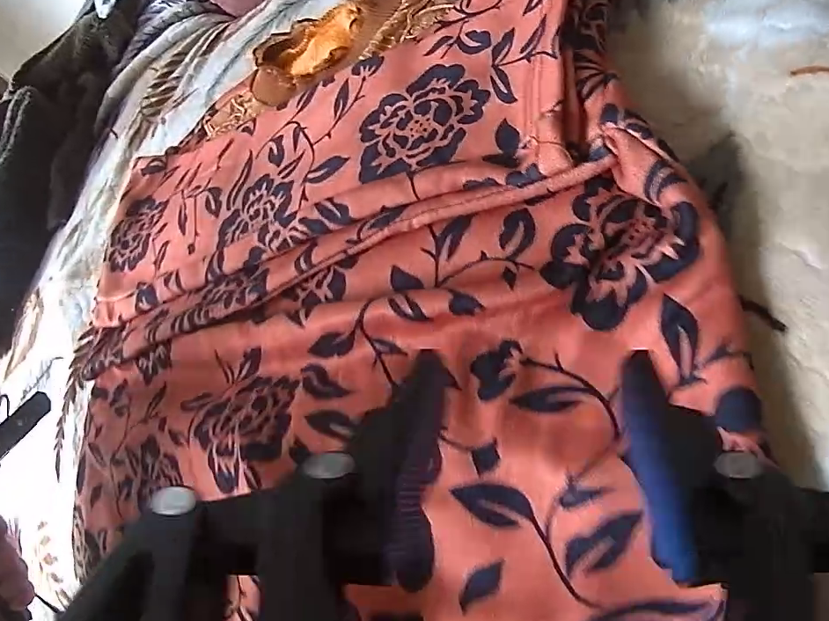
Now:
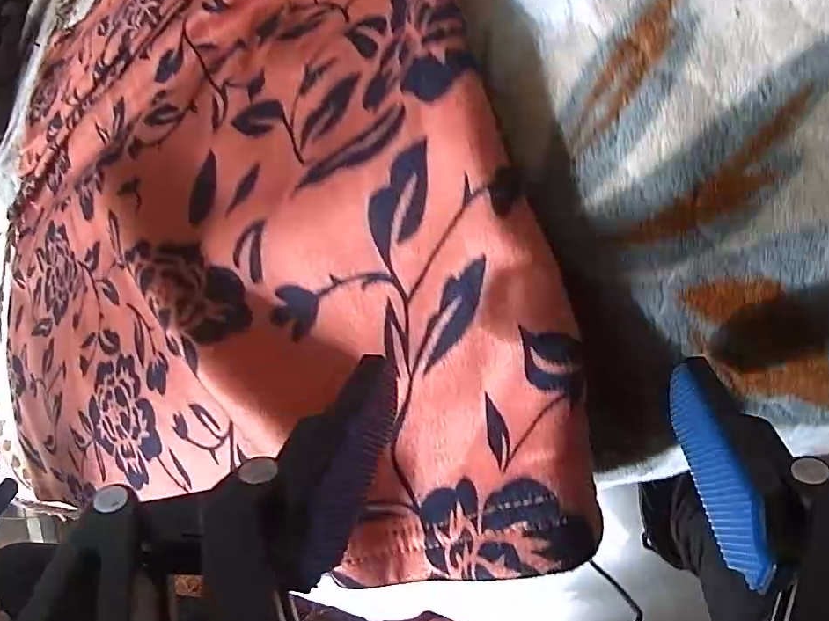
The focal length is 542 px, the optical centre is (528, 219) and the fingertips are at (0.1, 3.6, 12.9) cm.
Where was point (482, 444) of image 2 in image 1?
out of view
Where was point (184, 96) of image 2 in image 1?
[361, 404]
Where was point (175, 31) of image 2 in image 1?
[342, 305]
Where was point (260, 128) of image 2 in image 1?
[497, 518]
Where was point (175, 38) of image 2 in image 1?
[345, 321]
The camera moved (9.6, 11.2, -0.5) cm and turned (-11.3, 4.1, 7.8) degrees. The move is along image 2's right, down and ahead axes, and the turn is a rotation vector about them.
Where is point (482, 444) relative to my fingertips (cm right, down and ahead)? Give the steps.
Same point in image 1: out of view, so can't triangulate
Depth by eye ≈ 13.4 cm
Right of the camera ≈ -1.2 cm
Down from the camera ≈ 5.9 cm
From the fingertips = (right, down, depth) - fingertips = (-1.2, 5.9, 13.4) - (0.1, 3.6, 12.9) = (-1.3, 2.3, 0.5) cm
Is that point where the fingertips would close? no
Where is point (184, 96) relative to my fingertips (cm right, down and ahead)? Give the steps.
Same point in image 1: (361, 404)
Lens distortion: too large to triangulate
Depth by eye ≈ 22.7 cm
Right of the camera ≈ -17.3 cm
Down from the camera ≈ -6.2 cm
From the fingertips = (right, down, depth) - fingertips = (-17.3, -6.2, 22.7) - (0.1, 3.6, 12.9) = (-17.4, -9.8, 9.8) cm
Is that point where the fingertips would close? no
